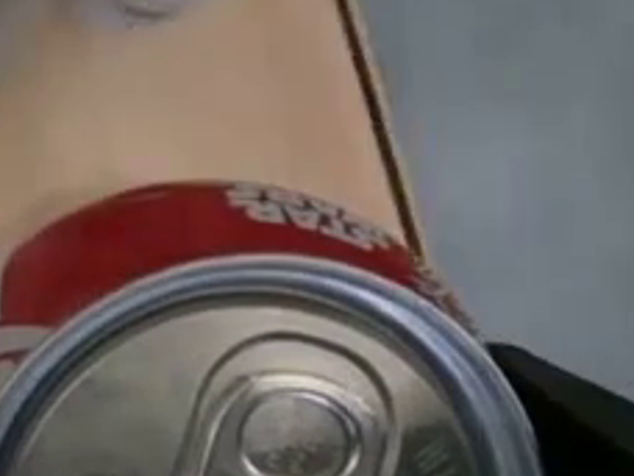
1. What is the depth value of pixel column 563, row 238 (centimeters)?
142.9
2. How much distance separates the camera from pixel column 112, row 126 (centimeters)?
28.1
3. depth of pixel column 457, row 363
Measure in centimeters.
8.4
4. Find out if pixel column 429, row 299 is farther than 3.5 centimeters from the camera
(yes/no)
Yes
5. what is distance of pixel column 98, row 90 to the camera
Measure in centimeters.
27.9
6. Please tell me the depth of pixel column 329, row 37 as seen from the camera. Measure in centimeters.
32.1
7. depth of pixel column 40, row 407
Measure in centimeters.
7.4
